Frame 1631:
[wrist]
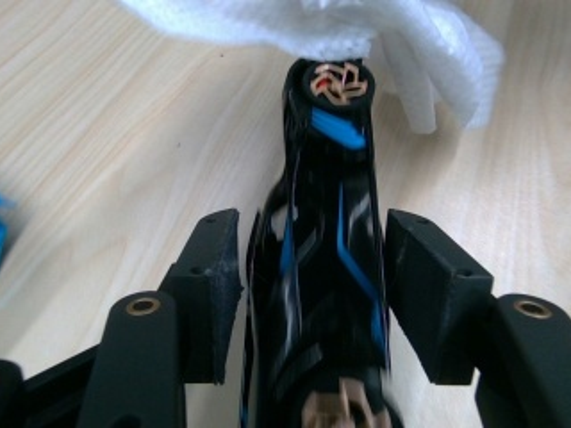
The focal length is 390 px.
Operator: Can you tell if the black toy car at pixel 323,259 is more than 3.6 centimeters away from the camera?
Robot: yep
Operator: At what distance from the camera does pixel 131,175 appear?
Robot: The depth is 17.9 centimeters.
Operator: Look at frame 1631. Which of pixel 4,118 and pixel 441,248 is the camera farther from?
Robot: I think pixel 4,118.
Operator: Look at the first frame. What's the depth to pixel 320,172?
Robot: Approximately 8.6 centimeters.
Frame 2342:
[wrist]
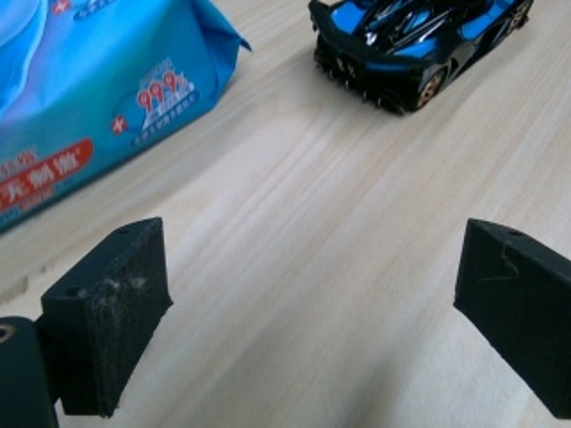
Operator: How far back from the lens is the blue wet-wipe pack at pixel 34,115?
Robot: Roughly 12.4 centimeters.
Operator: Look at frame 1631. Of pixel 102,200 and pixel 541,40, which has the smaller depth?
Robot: Pixel 102,200 is nearer.
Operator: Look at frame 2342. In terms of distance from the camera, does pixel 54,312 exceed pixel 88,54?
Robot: nope
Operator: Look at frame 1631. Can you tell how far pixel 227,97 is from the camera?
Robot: Pixel 227,97 sits about 20.2 centimeters away.
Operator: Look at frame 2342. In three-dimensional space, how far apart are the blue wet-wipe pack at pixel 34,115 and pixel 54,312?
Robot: The distance is about 9.0 centimeters.
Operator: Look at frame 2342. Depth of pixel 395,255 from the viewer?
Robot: 14.9 centimeters.
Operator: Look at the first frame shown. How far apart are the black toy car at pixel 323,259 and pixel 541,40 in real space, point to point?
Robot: ~22.1 centimeters
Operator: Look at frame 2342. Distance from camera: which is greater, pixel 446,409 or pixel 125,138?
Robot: Pixel 125,138 is farther.
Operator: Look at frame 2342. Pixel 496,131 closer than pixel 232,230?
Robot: nope
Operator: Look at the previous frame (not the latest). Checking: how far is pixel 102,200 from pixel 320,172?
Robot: Around 12.5 centimeters, point to point.
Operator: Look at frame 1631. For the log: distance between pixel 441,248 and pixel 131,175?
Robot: About 14.6 centimeters, straight-line.
